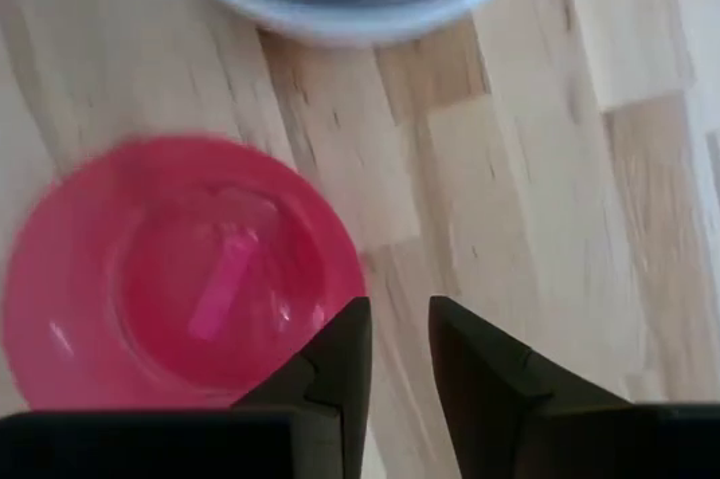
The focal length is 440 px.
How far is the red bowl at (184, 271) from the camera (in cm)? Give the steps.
Physical size ≈ 14.9 cm
Edges: (9, 273), (361, 269)
Size in the image = sqrt((361 - 9)^2 + (273 - 269)^2) = 352 px
Distance = focal length * physical size / size in the image = 440 * 14.9 / 352 = 18.6 cm
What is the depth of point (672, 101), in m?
0.190
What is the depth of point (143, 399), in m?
0.184
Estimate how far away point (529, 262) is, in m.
0.192
